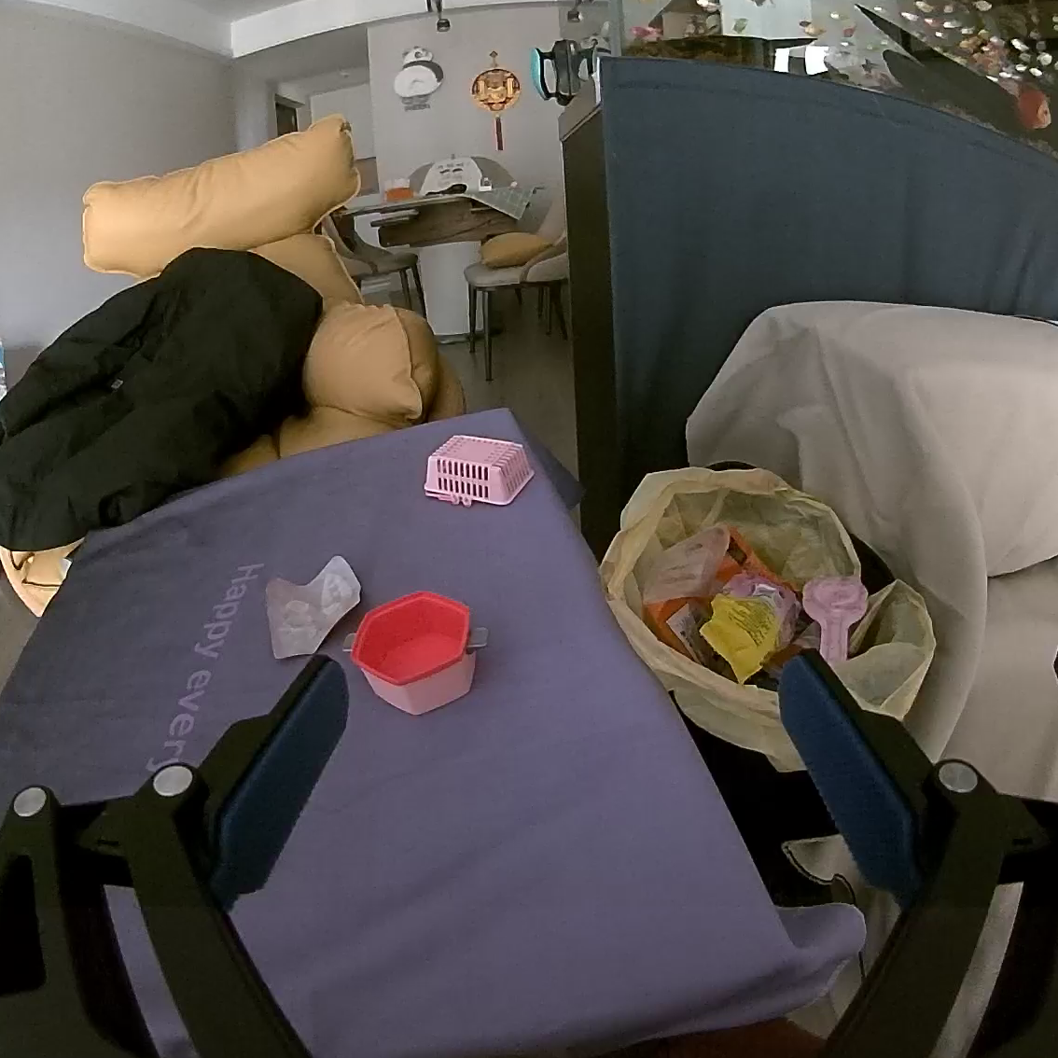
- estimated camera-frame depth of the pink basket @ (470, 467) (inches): 18.3
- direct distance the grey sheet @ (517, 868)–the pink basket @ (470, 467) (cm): 32.0
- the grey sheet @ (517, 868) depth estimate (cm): 21.5
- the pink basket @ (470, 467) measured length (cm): 8.7
